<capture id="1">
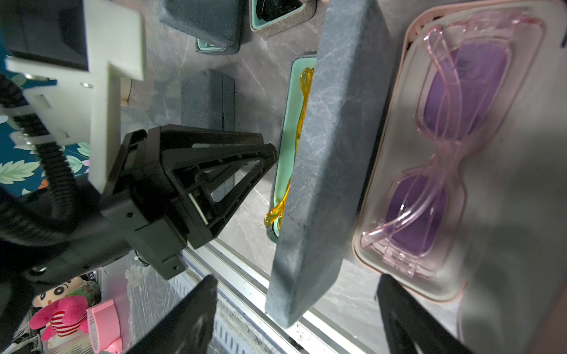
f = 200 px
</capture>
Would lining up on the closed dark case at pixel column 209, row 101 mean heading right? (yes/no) No
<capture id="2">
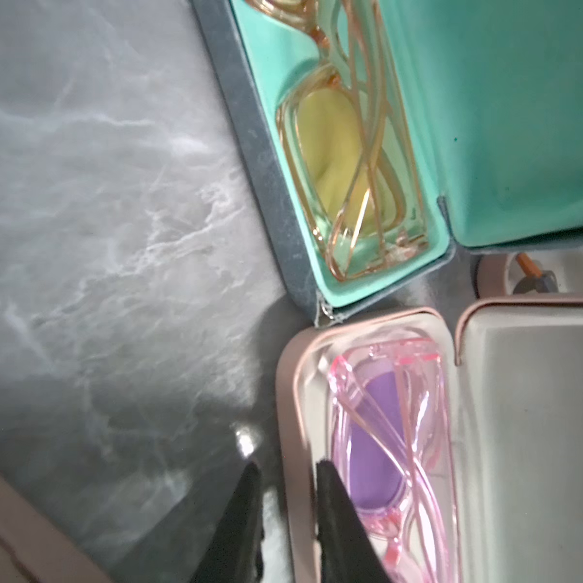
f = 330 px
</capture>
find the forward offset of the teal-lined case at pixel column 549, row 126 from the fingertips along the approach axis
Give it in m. Approximately 0.030 meters
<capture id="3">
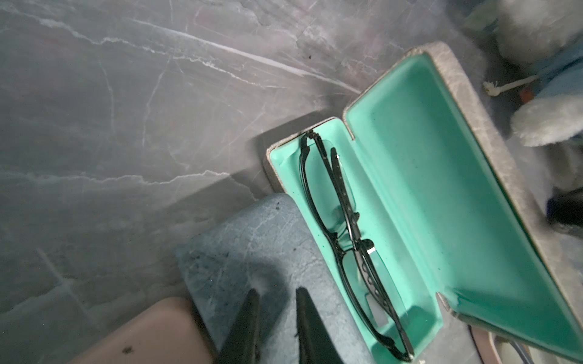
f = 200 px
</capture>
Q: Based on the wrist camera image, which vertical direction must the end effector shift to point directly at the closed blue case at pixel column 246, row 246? Up
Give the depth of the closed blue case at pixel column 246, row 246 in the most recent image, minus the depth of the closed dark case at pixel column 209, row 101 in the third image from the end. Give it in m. -0.114 meters
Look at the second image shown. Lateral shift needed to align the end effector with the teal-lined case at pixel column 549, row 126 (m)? 0.064 meters right
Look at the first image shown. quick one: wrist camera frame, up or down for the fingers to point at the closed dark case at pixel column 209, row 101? Up
